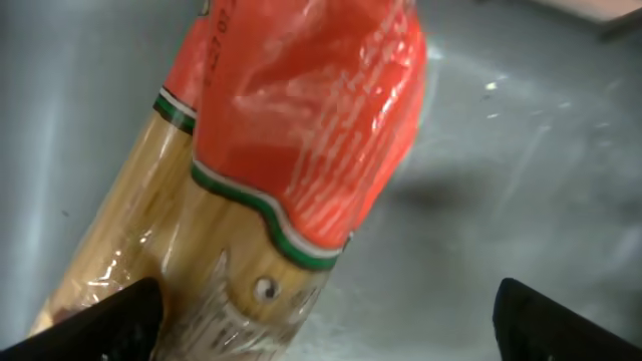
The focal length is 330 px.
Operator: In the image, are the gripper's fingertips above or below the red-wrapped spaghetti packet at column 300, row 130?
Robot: Below.
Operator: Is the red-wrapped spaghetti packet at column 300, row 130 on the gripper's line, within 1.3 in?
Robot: No.
